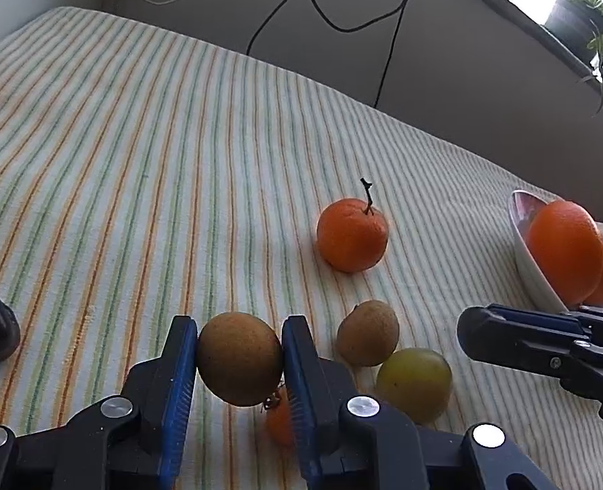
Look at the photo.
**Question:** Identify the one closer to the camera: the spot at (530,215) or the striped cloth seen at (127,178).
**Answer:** Closer: the striped cloth seen at (127,178)

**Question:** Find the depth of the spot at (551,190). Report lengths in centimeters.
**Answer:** About 76.2 cm from the camera.

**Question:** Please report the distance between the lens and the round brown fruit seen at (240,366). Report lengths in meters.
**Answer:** Approximately 0.107 m.

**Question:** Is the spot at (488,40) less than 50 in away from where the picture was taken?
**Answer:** Yes.

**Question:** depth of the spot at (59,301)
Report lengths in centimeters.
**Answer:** I'd say 12.8 cm.

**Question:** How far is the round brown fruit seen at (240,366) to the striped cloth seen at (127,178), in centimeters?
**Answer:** Best guess: 12.0 cm.

